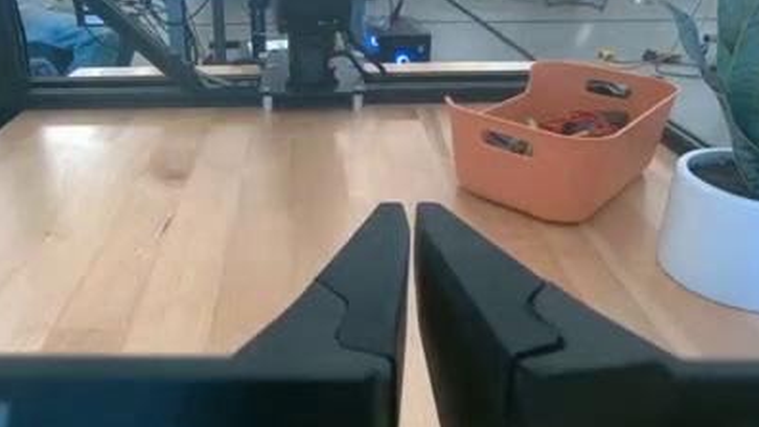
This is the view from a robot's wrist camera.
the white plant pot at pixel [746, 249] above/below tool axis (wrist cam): down 13.3 cm
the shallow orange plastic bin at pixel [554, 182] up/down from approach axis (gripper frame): down 13.9 cm
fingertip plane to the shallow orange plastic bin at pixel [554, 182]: 33.7 cm
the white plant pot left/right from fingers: right 22.8 cm
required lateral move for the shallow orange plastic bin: right
